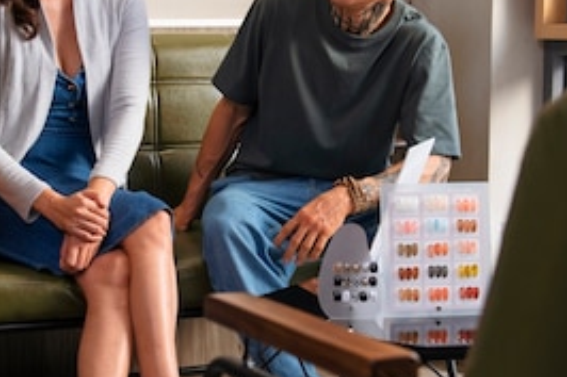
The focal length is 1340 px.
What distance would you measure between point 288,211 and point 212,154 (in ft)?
1.05

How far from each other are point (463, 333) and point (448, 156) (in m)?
0.84

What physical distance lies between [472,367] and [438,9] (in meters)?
2.98

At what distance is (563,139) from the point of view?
3.64ft

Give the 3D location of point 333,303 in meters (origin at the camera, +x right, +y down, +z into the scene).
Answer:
(0.09, 0.22, 2.54)

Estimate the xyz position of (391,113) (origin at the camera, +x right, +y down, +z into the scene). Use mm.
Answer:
(258, -179, 3230)

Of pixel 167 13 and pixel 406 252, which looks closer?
pixel 406 252

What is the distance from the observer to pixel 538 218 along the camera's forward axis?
3.71 ft

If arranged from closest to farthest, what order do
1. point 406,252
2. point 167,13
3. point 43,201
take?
point 406,252 → point 43,201 → point 167,13

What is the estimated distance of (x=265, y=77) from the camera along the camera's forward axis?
327 cm

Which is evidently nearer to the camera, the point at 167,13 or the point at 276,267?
the point at 276,267

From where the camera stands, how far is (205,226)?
3.03 meters

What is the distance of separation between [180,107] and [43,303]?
92 centimetres

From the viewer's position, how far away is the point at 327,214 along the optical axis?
9.92ft

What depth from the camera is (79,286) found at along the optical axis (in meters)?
2.87

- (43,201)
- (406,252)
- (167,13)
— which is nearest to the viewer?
(406,252)

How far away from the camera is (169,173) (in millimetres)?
3598

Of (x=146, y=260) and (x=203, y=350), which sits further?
(x=203, y=350)

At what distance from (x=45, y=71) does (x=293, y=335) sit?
67.6 inches

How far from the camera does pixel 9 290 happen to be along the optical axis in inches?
111

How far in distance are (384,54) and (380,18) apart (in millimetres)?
88

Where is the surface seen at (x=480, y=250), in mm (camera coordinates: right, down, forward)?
(363, 114, 2489)

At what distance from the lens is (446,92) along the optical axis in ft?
10.5
